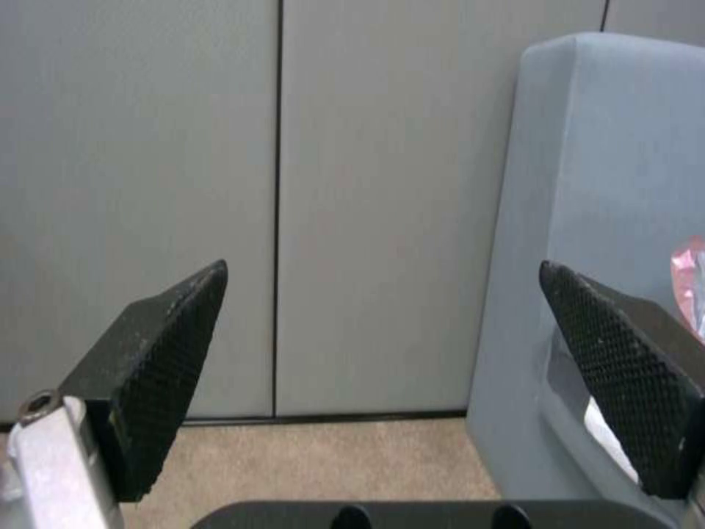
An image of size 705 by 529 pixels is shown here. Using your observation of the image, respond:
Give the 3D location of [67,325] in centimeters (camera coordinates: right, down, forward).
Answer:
(-45.1, 7.3, 55.8)

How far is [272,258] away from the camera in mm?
565

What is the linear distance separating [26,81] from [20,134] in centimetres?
5.5

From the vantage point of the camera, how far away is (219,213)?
538mm

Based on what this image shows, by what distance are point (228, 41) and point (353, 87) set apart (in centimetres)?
17.6

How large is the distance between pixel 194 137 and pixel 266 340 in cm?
26.4

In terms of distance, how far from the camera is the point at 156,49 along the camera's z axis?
474 millimetres

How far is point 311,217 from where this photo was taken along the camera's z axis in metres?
0.555

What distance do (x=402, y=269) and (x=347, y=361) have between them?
15.7cm

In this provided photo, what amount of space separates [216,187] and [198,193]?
0.027 meters

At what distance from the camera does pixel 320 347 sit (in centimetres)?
61.5

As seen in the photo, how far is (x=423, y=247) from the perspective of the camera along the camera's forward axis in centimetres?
58.8

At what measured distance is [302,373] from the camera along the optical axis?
62.6 cm

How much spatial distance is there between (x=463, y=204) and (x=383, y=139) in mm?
153

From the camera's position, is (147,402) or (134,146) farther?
(134,146)

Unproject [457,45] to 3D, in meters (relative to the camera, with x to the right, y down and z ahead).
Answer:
(0.152, -0.238, 0.514)

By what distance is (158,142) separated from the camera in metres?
0.503

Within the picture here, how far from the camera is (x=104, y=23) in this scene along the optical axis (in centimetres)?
45.9

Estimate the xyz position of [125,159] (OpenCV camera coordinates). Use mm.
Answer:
(-324, -112, 504)

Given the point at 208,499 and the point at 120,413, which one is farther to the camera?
the point at 208,499

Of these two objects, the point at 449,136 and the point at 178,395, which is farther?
the point at 449,136
